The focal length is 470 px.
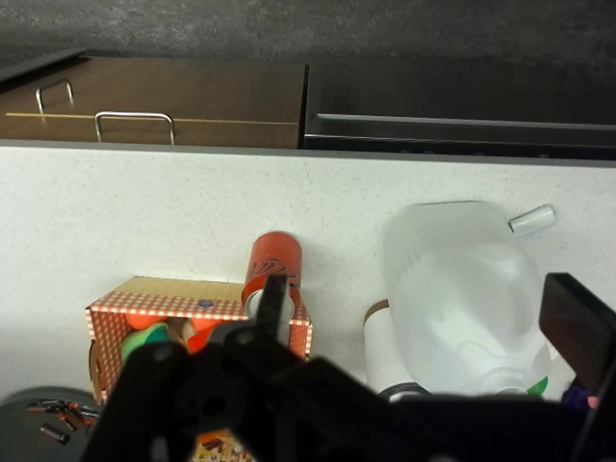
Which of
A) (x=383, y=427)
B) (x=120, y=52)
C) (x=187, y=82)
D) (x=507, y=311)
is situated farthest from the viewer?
(x=120, y=52)

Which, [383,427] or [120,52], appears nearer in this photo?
[383,427]

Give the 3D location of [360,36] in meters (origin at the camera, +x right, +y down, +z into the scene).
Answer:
(0.149, -0.554, 1.335)

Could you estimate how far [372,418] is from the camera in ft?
0.269

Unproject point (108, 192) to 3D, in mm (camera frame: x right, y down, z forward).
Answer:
(-250, -49, 599)

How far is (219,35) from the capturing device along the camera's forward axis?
135.2 centimetres

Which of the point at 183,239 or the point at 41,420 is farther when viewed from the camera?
the point at 41,420

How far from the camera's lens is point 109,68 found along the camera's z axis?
3.513 ft

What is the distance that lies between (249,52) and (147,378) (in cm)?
139.0

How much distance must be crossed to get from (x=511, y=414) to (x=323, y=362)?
38 millimetres

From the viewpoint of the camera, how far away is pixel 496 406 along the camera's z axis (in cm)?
9.3

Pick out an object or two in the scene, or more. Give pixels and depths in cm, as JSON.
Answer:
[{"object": "counter", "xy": [37, 212], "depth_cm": 61.6}]

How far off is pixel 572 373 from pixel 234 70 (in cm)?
90.9

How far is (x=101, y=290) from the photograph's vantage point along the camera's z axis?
26.49 inches

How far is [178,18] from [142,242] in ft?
3.105

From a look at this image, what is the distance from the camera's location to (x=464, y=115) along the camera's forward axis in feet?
2.331

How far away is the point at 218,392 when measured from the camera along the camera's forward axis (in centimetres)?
11.4

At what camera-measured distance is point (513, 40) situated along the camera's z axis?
4.356ft
